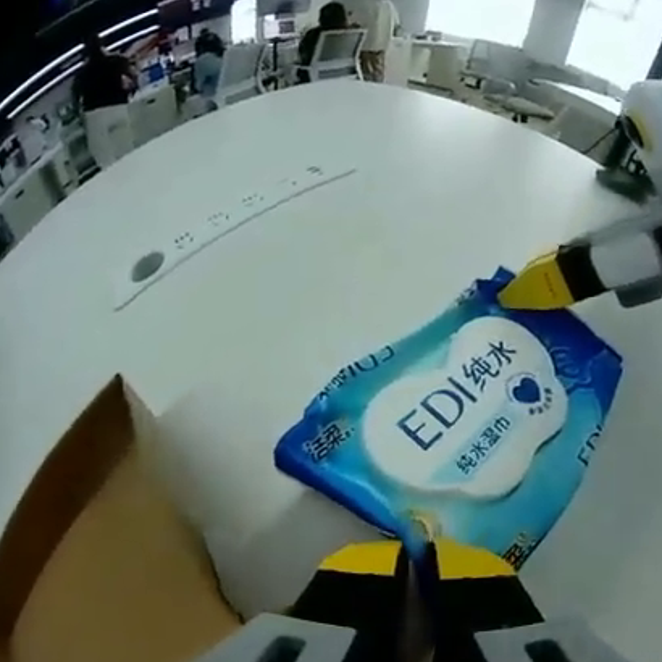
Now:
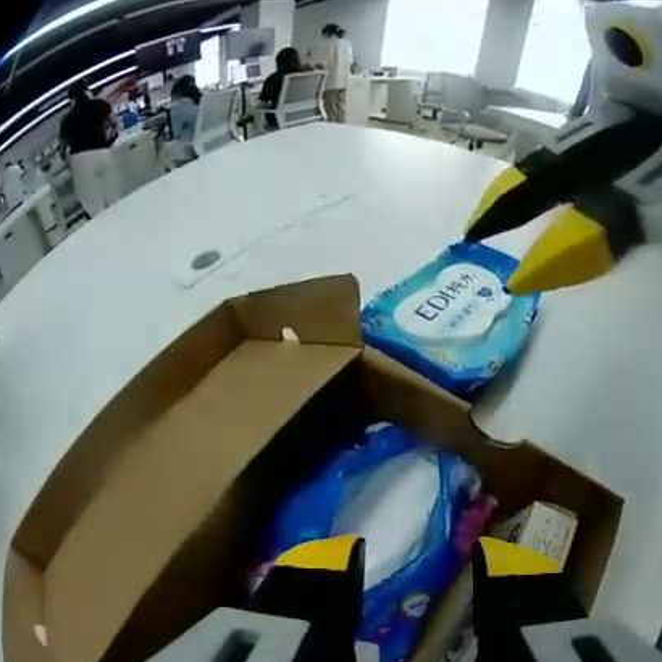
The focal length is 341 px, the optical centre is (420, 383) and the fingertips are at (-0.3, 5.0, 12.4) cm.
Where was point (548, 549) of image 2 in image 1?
out of view
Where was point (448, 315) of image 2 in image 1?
[457, 440]
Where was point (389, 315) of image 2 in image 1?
[355, 420]
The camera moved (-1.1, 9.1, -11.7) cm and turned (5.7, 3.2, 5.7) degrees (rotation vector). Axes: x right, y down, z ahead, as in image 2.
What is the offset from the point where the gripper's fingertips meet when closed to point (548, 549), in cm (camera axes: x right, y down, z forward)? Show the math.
Same point in image 1: out of view, so can't triangulate
Depth ≈ 14.3 cm
Right of the camera ≈ 6.2 cm
Down from the camera ≈ 8.1 cm
From the fingertips = (right, down, depth) − fingertips = (6.2, 8.1, 14.3) − (-0.3, 5.0, 12.4) = (6.5, 3.1, 1.9) cm
Between the fingers? no
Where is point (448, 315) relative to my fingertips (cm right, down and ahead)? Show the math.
Same point in image 1: (457, 440)
Lens distortion: small
With the camera's turn undone = (457, 440) rotated by (-5.7, -3.2, -5.7) degrees = (446, 472)
Parallax in y = 472 − 315 = 157 px
Pixels from centre = 472 − 383 = 89 px
Depth = (focal length × move down − pixels from centre × move ahead) / parallax = (341 × 9.1 − 89 × (-11.7)) / 157 = (3103.1 − (-1041.3)) / 157 = 4144.4 / 157 = 26.4 cm
Right of the camera = (x − centre x) × depth / focal length = (448 − 420) × 26.4 / 341 = 2.2 cm
Down from the camera = (y − centre y) × depth / focal length = (315 − 383) × 26.4 / 341 = -5.3 cm
From the fingertips = (right, down, depth) − fingertips = (2.2, -5.3, 26.4) − (-0.3, 5.0, 12.4) = (2.5, -10.3, 14.0) cm
Between the fingers? no
